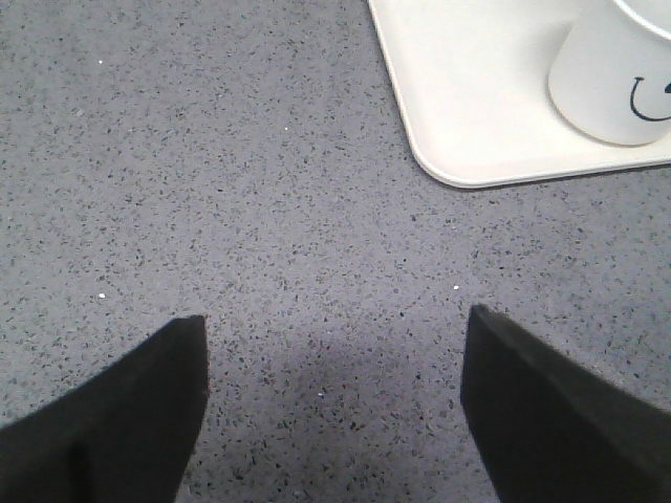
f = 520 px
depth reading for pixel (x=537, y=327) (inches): 10.9
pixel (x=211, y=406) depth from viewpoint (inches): 9.7
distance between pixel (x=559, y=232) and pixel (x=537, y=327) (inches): 2.5
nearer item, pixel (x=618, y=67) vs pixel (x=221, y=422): pixel (x=221, y=422)
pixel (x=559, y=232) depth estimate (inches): 12.0
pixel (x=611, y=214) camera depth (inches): 12.3
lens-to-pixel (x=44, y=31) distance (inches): 13.7
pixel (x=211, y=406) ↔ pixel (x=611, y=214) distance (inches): 9.9
